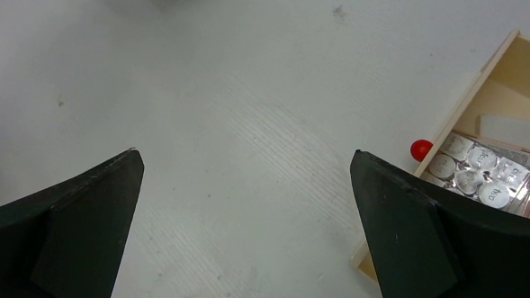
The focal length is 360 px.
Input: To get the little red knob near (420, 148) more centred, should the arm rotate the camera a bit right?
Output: Yes
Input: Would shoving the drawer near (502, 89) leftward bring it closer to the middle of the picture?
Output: Yes
